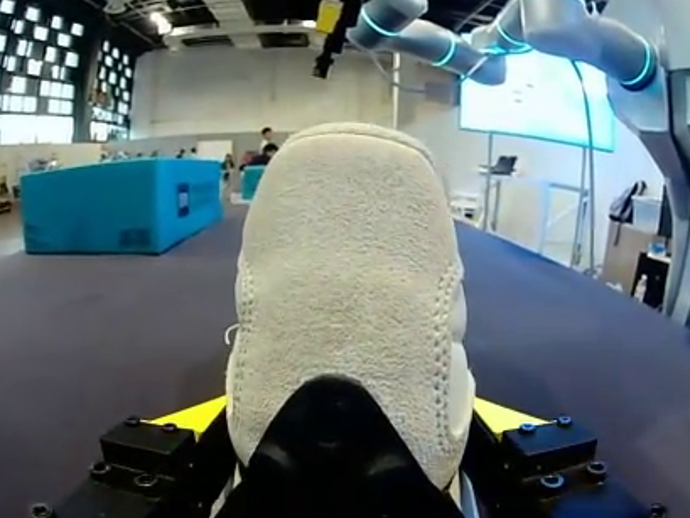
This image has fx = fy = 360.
Next: the point at (576, 167) or the point at (156, 431), which is closer to the camera?
point at (156, 431)
Give me the range from the camera to the point at (343, 78). I need it in m. Leave out the unit.
6.43
Depth estimate for the point at (409, 113), please. I need it in m. Leave out the unit.
5.66
Report the depth value at the point at (474, 103). I need it in m. Leave out the unit.
1.88
Camera distance of the point at (513, 134)? I need it in m. Leave out the unit.
1.84
What is the true 3D distance from the point at (474, 103) to the point at (576, 167)? I need it in m. Leave out the unit.
1.93
Need depth of the point at (130, 437) from the camera. I need it in m. Leave out the unit.
0.07
